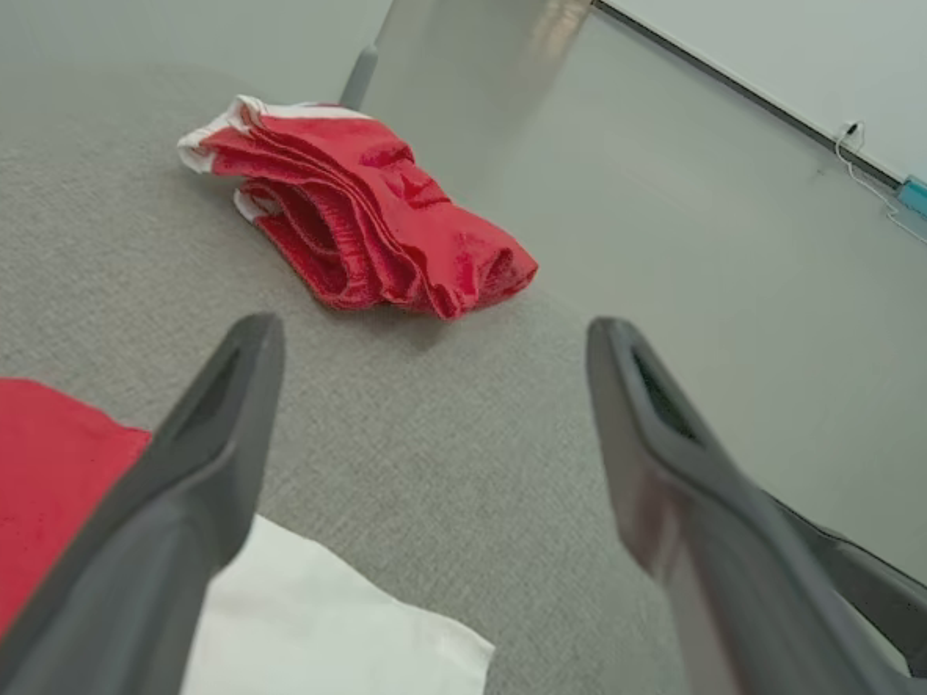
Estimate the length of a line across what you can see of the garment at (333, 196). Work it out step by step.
Real span ≈ 15.4 cm
Endpoints: (232, 106), (464, 312)
Span in pixels = sqrt((464 - 232)^2 + (312 - 106)^2) = 310 px
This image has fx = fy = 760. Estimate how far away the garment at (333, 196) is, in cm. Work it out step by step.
Depth = focal length * real span / span in pixels = 760 * 15.4 / 310 = 37.8 cm
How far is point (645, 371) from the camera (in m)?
0.094
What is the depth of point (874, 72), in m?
3.131
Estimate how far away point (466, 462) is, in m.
0.323
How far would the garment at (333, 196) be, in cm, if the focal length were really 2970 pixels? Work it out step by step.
Depth = focal length * real span / span in pixels = 2970 * 15.4 / 310 = 147.5 cm
